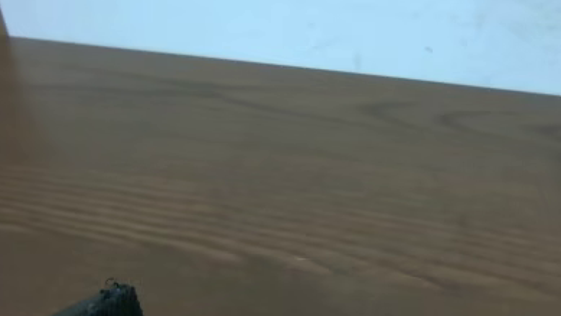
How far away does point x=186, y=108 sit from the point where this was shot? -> 526 mm
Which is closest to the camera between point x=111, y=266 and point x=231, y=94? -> point x=111, y=266
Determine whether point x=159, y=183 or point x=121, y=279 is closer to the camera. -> point x=121, y=279
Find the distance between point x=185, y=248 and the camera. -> 346 mm
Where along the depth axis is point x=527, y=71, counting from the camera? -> 543 mm
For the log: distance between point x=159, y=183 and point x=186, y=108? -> 136 mm
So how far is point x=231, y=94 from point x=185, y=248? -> 252 mm
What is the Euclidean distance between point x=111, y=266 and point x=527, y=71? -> 501 mm
